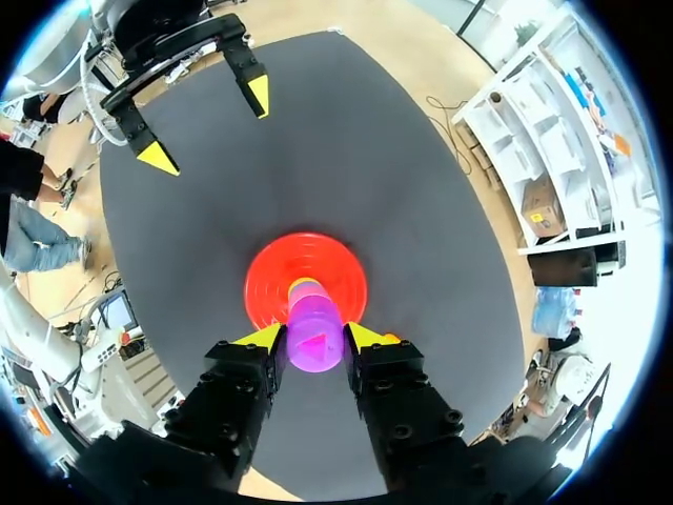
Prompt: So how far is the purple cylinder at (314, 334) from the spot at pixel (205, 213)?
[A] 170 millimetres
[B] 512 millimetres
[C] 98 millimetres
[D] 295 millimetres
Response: D

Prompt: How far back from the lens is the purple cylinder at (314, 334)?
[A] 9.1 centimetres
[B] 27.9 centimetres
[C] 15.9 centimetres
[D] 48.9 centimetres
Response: A

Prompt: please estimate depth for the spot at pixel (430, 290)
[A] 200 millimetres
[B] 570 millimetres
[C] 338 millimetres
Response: C

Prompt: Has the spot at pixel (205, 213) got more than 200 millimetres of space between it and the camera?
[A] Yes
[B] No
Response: A

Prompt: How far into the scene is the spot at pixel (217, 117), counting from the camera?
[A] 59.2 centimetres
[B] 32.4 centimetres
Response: B

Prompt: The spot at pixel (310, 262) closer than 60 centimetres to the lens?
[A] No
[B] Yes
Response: B

